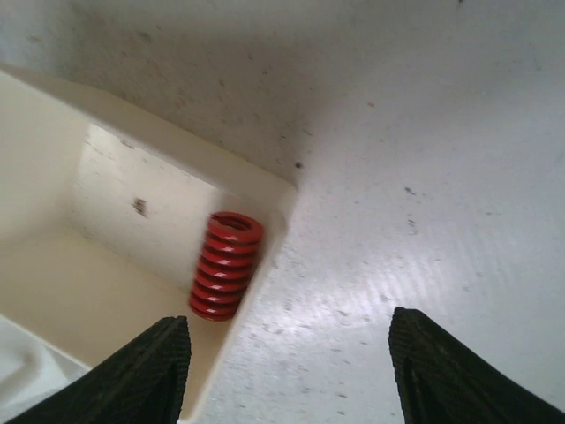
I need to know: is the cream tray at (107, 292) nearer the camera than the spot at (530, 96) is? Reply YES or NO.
NO.
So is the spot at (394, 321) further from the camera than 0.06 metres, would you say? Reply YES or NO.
YES.
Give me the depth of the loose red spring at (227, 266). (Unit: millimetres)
178 millimetres.
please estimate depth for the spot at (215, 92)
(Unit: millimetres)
179 millimetres.
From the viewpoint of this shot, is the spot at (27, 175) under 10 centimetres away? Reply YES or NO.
NO.
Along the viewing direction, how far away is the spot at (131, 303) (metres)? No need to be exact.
0.19 metres.
